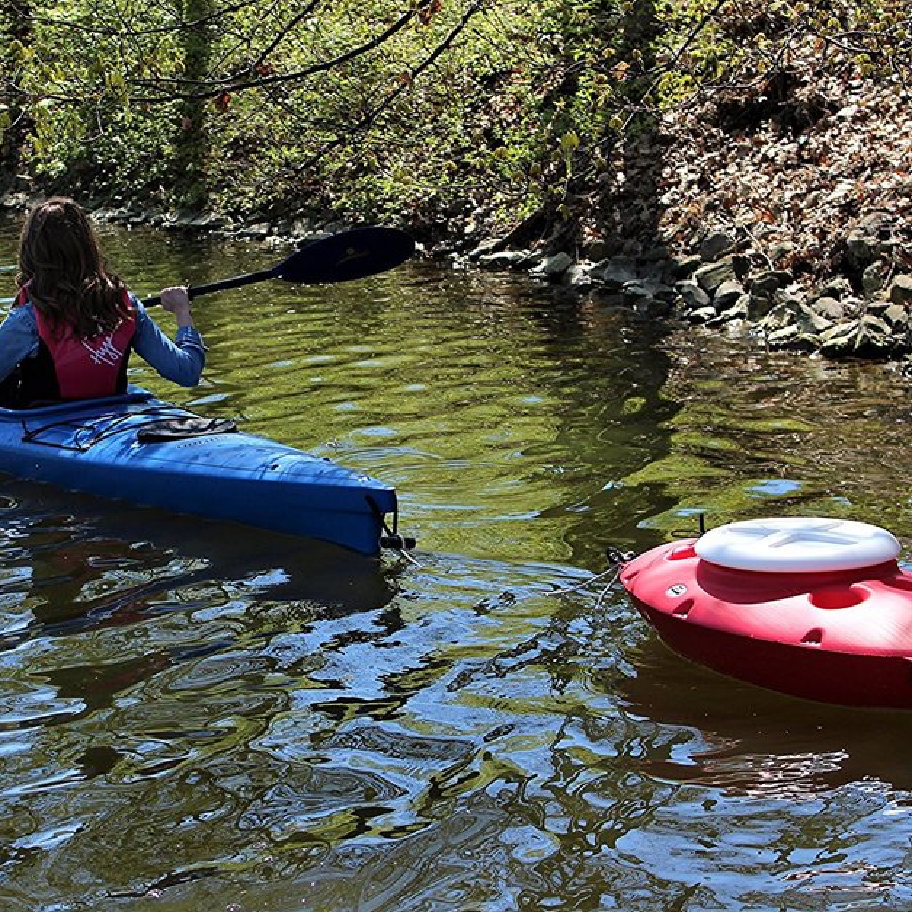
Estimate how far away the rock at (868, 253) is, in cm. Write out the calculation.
Edge pixels: (843, 248), (888, 248)
Actual size ≈ 27.2 cm
Size in pixels = 888 − 843 = 45 px
Focal length ≈ 1450 px
Depth = focal length × actual size ÷ size in pixels = 1450 × 27.2 ÷ 45 = 876.4 cm
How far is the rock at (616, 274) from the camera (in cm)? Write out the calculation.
Edge pixels: (590, 272), (637, 272)
Actual size ≈ 34.6 cm
Size in pixels = 637 − 590 = 47 px
Depth = focal length × actual size ÷ size in pixels = 1450 × 34.6 ÷ 47 = 1067.4 cm
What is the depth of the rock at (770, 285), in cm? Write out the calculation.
Edge pixels: (748, 284), (792, 283)
Actual size ≈ 27.8 cm
Size in pixels = √((792 − 748)² + (284 − 283)²) = 44 px
Depth = focal length × actual size ÷ size in pixels = 1450 × 27.8 ÷ 44 = 916.1 cm
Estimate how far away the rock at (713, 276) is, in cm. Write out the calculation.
Edge pixels: (697, 285), (732, 262)
Actual size ≈ 28.4 cm
Size in pixels = √((732 − 697)² + (285 − 262)²) = 42 px
Depth = focal length × actual size ÷ size in pixels = 1450 × 28.4 ÷ 42 = 980.5 cm
